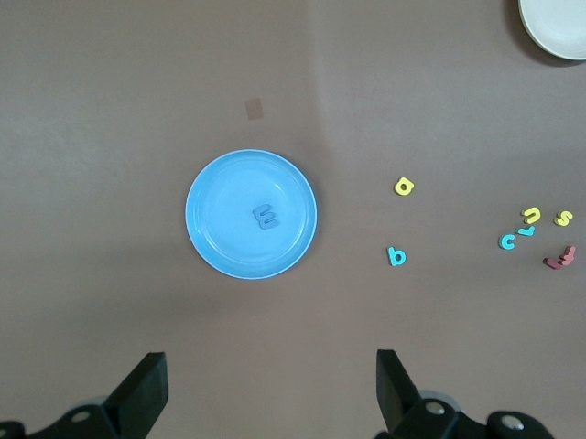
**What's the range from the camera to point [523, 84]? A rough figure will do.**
54 centimeters

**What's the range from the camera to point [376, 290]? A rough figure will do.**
58 centimeters

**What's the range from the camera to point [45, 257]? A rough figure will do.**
56 centimeters

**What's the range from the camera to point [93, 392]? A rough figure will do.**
59 centimeters

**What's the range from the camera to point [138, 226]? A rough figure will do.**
56 centimeters

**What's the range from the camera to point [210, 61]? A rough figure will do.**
52 centimeters

